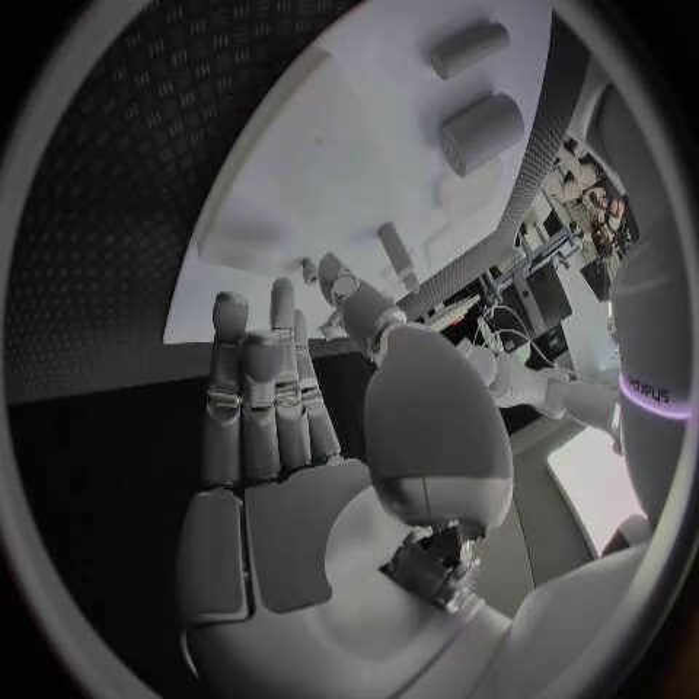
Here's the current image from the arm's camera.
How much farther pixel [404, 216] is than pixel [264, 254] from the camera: 43 mm.
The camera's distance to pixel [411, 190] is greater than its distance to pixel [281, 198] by 42 mm.
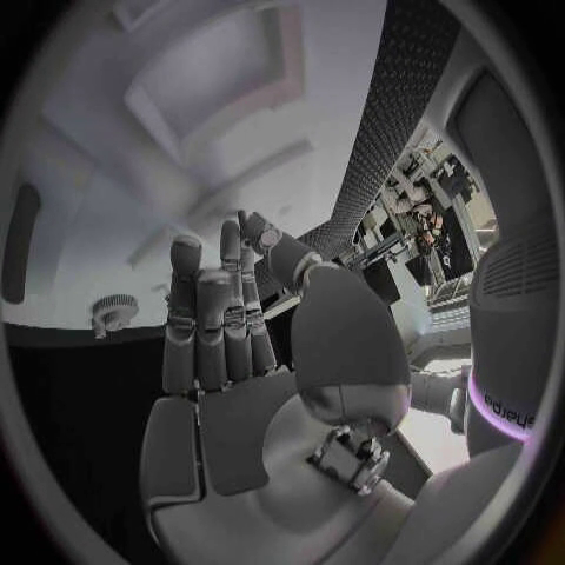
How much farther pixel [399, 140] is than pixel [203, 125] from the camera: 77 mm.
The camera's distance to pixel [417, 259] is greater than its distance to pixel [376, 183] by 2337 mm.
